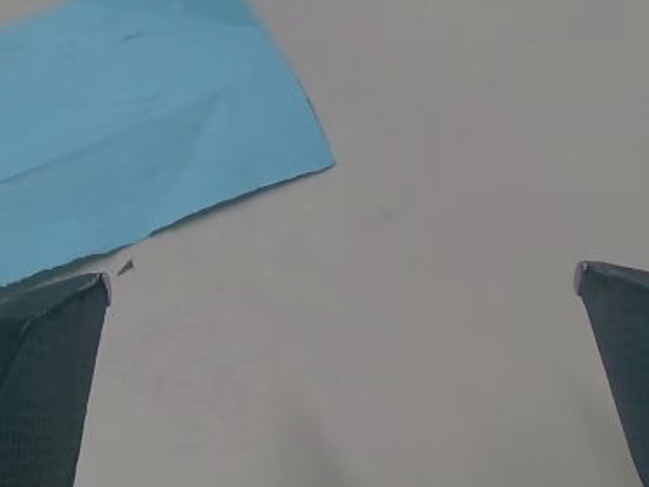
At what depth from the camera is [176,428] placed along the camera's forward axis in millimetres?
183

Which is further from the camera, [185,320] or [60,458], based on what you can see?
[185,320]

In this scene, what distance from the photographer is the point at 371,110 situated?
22.6cm

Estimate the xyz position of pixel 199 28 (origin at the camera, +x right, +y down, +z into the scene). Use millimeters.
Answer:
(-47, -80, 249)

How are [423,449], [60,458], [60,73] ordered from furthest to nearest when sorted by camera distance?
[60,73] → [423,449] → [60,458]

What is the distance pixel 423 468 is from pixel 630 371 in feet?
0.301

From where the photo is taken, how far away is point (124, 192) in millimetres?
215

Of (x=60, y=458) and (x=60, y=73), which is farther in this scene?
(x=60, y=73)

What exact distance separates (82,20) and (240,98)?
0.078m

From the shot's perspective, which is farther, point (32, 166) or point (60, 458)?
point (32, 166)

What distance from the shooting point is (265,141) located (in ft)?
0.730

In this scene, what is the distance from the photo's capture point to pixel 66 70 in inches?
9.50

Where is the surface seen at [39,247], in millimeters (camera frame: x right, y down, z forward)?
(-88, 1, 206)

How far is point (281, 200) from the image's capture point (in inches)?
8.41

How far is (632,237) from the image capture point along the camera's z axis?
0.659 feet

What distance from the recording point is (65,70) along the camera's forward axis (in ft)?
0.792

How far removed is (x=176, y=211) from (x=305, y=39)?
0.265 ft

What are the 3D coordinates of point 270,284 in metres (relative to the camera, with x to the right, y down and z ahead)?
(-0.016, 0.012, 0.201)

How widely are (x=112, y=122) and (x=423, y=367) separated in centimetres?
13.0

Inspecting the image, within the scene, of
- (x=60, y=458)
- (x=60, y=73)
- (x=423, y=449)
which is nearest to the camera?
(x=60, y=458)

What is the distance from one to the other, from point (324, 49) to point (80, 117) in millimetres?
88

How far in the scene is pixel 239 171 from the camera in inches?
8.59

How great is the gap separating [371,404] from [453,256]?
0.162 feet
